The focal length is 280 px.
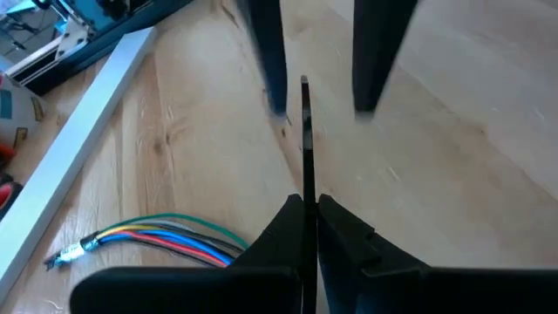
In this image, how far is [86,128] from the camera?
27.5 cm

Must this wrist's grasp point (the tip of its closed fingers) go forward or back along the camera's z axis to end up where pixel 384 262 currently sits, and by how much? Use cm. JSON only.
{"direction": "back", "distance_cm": 5.1}

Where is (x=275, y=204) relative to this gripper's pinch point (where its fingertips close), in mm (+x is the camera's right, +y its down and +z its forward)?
(-13, 7, 56)

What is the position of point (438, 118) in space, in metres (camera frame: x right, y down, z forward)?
(0.088, -0.023, 0.157)

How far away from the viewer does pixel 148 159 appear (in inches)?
9.11

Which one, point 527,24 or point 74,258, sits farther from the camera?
point 74,258

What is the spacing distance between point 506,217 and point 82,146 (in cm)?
32.0

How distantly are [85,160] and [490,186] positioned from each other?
0.31 metres

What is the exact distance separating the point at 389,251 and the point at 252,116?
0.544ft

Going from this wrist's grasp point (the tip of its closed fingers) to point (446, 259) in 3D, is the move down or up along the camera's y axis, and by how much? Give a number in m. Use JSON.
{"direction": "down", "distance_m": 0.024}

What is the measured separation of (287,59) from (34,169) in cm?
28.1

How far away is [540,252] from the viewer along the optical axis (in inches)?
4.37

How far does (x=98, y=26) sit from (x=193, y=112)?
0.23 metres

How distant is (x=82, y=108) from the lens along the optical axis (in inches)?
11.79

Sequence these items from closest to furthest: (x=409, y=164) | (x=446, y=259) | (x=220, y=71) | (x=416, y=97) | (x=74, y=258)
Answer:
(x=446, y=259), (x=409, y=164), (x=416, y=97), (x=74, y=258), (x=220, y=71)

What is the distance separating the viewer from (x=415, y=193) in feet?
0.46

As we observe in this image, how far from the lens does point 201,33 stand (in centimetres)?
31.2

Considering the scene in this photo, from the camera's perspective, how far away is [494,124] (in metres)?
0.14

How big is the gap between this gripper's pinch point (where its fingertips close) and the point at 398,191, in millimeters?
61

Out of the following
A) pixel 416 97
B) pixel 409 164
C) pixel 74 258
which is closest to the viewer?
pixel 409 164

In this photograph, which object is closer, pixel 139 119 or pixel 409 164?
pixel 409 164

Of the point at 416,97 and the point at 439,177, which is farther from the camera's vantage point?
the point at 416,97

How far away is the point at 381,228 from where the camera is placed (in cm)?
13.7

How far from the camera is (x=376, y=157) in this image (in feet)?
0.52

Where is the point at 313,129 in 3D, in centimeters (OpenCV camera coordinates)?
(2.1, -2.0, 18.5)

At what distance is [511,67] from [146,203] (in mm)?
248

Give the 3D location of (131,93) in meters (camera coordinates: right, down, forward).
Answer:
(-0.159, -0.070, 0.299)
